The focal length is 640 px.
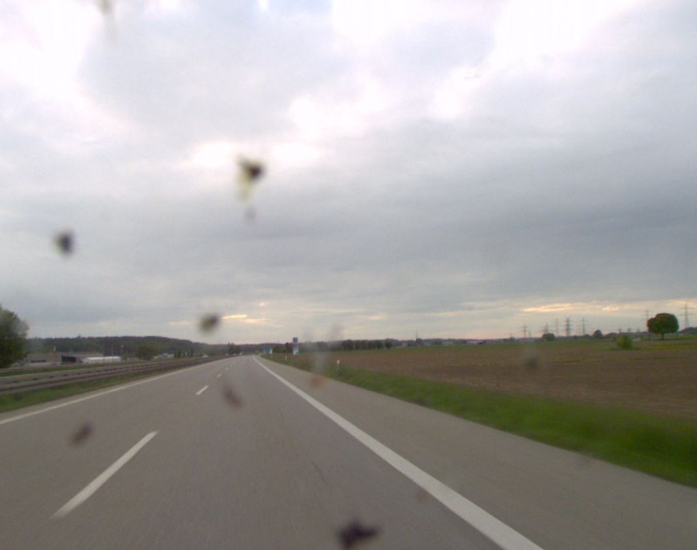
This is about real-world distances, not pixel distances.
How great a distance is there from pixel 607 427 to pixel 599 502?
3.53 metres

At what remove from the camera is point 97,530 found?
204 inches

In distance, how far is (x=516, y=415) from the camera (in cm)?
1358

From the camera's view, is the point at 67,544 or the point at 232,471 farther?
the point at 232,471

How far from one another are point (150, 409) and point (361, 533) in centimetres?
1396

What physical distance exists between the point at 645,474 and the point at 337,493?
398cm

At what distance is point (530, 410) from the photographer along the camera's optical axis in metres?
13.8

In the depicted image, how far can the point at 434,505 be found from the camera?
6.48 meters

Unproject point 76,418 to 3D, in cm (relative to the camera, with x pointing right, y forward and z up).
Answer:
(-697, 1519, -356)

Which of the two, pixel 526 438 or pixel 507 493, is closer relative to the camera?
pixel 507 493

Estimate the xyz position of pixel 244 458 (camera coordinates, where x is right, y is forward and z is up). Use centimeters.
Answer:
(-156, 912, -267)

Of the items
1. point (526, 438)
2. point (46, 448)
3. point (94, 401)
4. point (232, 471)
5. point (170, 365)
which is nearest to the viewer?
point (232, 471)

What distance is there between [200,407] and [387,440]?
8719 millimetres

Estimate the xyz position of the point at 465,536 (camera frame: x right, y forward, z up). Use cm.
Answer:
(92, 535, -213)

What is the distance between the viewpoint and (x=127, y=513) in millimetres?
5804

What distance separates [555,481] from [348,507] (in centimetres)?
285

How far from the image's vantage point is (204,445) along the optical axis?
409 inches

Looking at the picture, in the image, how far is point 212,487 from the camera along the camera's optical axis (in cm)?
708

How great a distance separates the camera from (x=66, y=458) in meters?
8.92

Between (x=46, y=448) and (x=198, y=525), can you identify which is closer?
(x=198, y=525)

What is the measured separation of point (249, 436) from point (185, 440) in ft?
4.08

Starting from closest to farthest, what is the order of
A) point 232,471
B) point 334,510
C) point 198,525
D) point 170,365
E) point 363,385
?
point 198,525
point 334,510
point 232,471
point 363,385
point 170,365

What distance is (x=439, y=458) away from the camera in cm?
939
